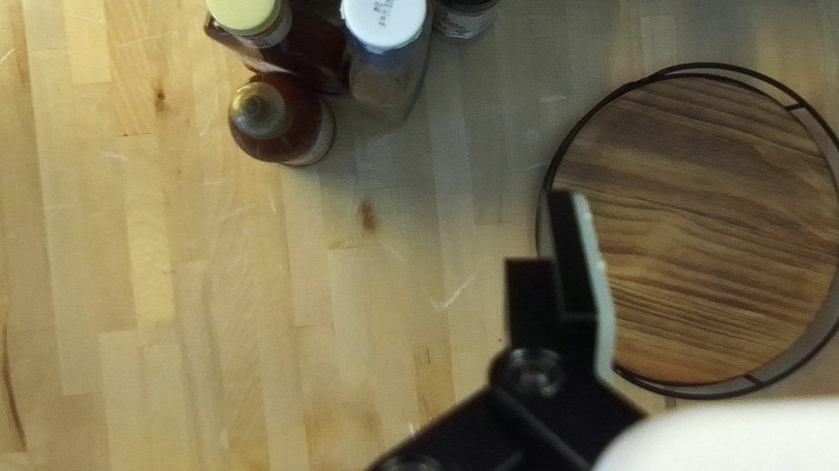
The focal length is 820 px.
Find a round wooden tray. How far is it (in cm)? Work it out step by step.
Pixel: (698, 162)
Endpoints: (660, 74), (777, 379)
Apparent size = sqrt((777 - 660)**2 + (379 - 74)**2) = 327 px
Actual size ~ 24.8 cm
Distance from the camera = focal length * actual size / apparent size = 820 * 24.8 / 327 = 62.2 cm
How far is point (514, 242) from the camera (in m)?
0.62
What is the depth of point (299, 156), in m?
0.52
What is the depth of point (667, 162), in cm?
60.6
